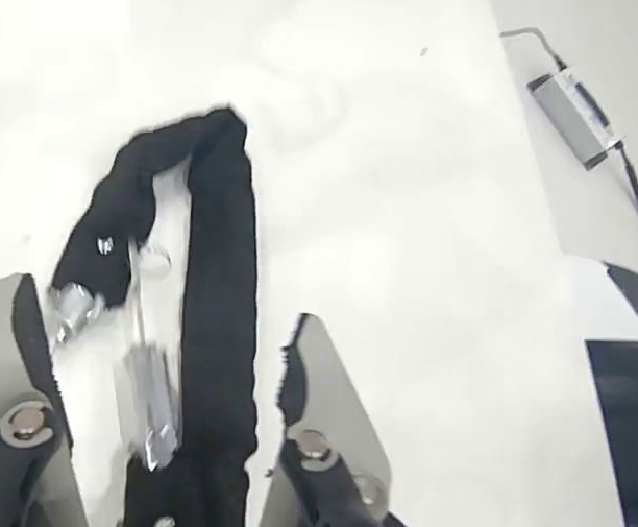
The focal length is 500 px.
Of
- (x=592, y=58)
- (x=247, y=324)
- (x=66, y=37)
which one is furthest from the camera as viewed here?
(x=592, y=58)

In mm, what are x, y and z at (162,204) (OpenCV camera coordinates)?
(-77, -31, 247)

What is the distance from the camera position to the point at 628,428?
0.729 metres

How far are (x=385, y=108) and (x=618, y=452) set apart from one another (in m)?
0.604

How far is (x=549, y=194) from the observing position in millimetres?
1542

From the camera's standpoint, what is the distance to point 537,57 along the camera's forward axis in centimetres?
175.7

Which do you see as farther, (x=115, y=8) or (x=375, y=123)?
(x=375, y=123)

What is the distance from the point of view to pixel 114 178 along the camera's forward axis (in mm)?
229

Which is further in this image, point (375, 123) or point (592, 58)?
point (592, 58)

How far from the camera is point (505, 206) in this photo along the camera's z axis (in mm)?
372

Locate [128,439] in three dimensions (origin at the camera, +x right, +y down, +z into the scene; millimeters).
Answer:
(-77, 73, 192)

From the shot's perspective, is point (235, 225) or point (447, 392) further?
point (447, 392)

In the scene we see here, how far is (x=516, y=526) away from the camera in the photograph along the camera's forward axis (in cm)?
27.6

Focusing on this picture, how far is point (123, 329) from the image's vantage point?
8.32 inches

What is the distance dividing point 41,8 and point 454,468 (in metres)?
0.329

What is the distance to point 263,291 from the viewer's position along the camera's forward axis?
0.256 meters

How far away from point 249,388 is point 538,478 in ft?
0.581

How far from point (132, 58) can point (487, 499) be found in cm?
30.2

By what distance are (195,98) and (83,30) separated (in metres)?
0.072

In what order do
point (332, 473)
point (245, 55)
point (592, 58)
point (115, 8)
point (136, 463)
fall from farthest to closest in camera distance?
point (592, 58) → point (245, 55) → point (115, 8) → point (136, 463) → point (332, 473)

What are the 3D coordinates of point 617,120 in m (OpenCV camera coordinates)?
(0.899, -0.431, 1.841)

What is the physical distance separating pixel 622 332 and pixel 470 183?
0.570 m

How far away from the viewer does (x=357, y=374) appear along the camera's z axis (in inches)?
10.42
